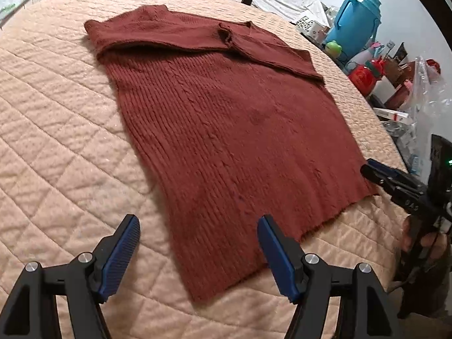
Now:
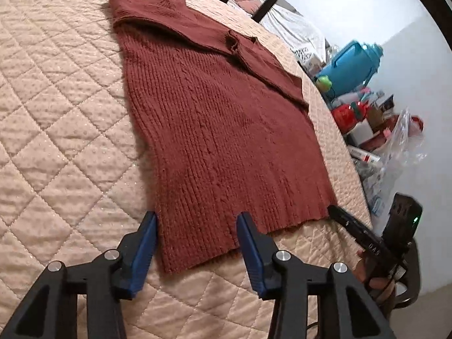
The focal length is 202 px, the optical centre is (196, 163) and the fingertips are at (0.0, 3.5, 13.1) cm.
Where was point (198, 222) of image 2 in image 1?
[224, 244]
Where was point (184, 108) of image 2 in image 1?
[188, 125]
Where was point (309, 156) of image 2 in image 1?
[335, 133]
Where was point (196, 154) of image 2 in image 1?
[211, 171]
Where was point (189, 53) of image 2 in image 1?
[182, 61]
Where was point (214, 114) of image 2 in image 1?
[223, 121]
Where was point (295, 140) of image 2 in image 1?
[317, 121]
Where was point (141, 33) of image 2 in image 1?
[126, 56]
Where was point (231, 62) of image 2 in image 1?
[230, 56]
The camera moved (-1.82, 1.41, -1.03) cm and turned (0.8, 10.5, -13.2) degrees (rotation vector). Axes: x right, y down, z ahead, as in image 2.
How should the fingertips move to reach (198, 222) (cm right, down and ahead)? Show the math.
Same point in image 1: (224, 244)
Lens distortion: small
Without the rotation = (224, 244) rotated by (-0.8, -10.5, 13.2) degrees = (168, 247)
Shift in x = 168 − 198 = -30 px
Pixels from centre = 168 − 196 = -28 px
Depth = (focal length × move right − pixels from centre × move ahead) / shift = (202 × (-1.82) − (-28) × (-1.03)) / (-30) = (-367.64 − 28.84) / (-30) = -396.48 / (-30) = 13.2 cm
Right of the camera = (x − centre x) × depth / focal length = (198 − 196) × 13.2 / 202 = 0.1 cm
Down from the camera = (y − centre y) × depth / focal length = (222 − 163) × 13.2 / 202 = 3.9 cm
Offset = (right, down, depth) − fingertips = (0.1, 3.9, 13.2) − (0.0, 3.5, 13.1) = (0.1, 0.4, 0.1) cm
If I closed now, would that point be between the fingertips? yes
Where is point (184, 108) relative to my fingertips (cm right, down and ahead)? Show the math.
Same point in image 1: (188, 125)
Lens distortion: small
Without the rotation = (188, 125) rotated by (-0.8, -10.5, 13.2) degrees = (159, 122)
Shift in x = 159 − 184 = -25 px
Pixels from centre = 159 − 196 = -37 px
Depth = (focal length × move right − pixels from centre × move ahead) / shift = (202 × (-1.82) − (-37) × (-1.03)) / (-25) = (-367.64 − 38.11) / (-25) = -405.75 / (-25) = 16.2 cm
Right of the camera = (x − centre x) × depth / focal length = (184 − 196) × 16.2 / 202 = -1.0 cm
Down from the camera = (y − centre y) × depth / focal length = (108 − 163) × 16.2 / 202 = -4.4 cm
Offset = (right, down, depth) − fingertips = (-1.0, -4.4, 16.2) − (0.0, 3.5, 13.1) = (-1.0, -7.9, 3.1) cm
If I closed now, would that point be between the fingertips? no
